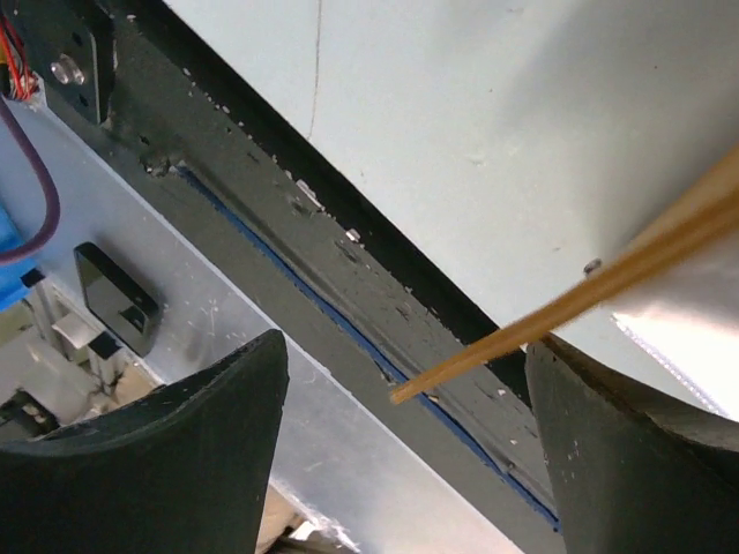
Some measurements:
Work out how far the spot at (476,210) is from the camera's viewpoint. about 16.5 centimeters
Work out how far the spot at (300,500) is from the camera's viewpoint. about 61.0 centimeters
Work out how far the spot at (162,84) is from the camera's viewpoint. about 22.2 centimeters
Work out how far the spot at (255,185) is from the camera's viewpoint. about 22.9 centimeters
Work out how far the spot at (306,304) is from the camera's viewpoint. about 26.7 centimeters
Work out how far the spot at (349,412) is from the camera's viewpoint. about 33.4 centimeters
